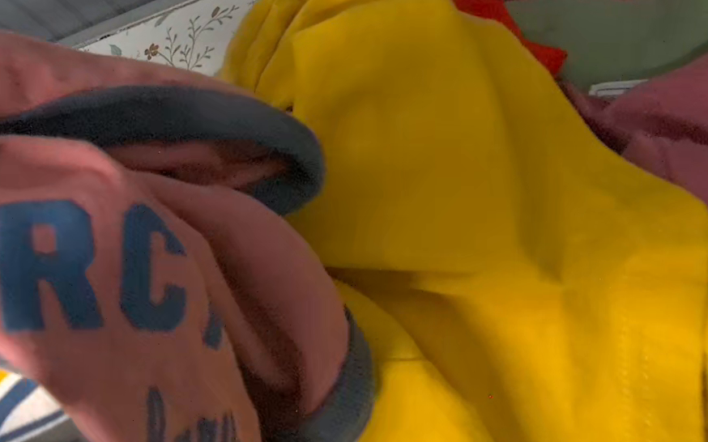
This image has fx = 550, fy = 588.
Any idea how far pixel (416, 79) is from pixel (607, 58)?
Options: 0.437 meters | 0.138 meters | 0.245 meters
0.138 meters
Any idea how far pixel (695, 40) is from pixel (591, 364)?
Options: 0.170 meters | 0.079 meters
0.170 meters
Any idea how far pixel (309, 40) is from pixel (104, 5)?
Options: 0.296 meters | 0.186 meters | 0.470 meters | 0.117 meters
0.470 meters
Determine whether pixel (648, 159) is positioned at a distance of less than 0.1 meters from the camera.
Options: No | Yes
No
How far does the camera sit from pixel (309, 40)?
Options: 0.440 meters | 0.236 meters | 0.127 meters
0.236 meters
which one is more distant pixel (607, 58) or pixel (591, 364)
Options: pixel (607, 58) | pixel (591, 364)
pixel (607, 58)
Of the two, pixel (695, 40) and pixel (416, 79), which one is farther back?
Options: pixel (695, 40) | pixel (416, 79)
pixel (695, 40)
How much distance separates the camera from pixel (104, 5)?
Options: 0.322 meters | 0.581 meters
0.581 meters
